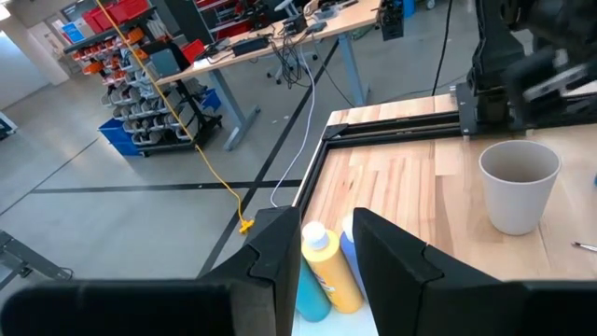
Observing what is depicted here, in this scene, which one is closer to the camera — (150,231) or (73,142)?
(150,231)

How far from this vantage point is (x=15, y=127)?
5.227 metres

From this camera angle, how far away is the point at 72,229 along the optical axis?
2.609 meters

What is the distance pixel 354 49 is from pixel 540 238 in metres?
3.562

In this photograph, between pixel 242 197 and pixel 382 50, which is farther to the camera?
pixel 382 50

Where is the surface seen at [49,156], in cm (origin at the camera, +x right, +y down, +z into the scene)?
(-353.2, -20.2, 420.0)

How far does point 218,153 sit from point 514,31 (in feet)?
8.541

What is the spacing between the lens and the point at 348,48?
2.133 meters

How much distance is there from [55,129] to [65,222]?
3.331 m

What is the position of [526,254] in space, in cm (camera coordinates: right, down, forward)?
(31.1, 11.5, 41.2)

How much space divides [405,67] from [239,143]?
1.721 m

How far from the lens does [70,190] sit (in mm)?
3265

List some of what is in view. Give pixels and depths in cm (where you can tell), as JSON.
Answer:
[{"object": "white cup", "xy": [520, 183]}, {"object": "yellow bottle", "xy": [328, 266], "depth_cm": 36.0}]

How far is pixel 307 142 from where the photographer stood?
2.425 meters

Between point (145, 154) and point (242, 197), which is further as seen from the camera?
point (145, 154)

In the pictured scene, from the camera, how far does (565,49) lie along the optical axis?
0.872 feet

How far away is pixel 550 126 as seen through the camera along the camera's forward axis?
1.849 feet

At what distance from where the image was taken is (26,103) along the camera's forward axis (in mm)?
5208
